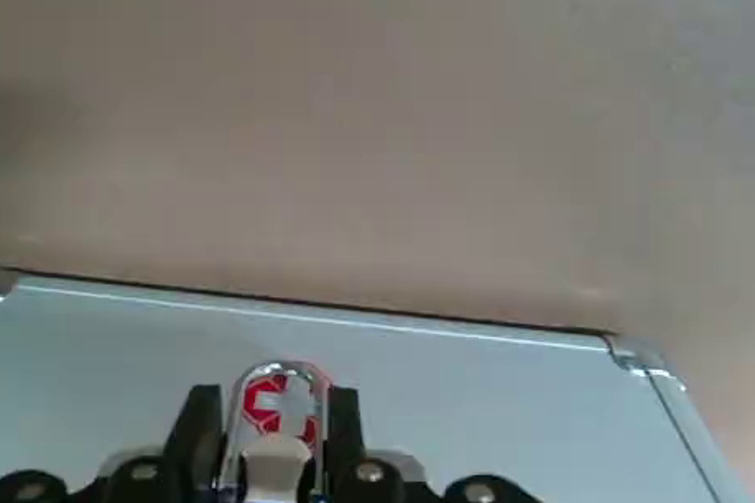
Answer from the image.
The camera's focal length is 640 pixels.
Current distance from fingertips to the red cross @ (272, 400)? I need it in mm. 20 mm
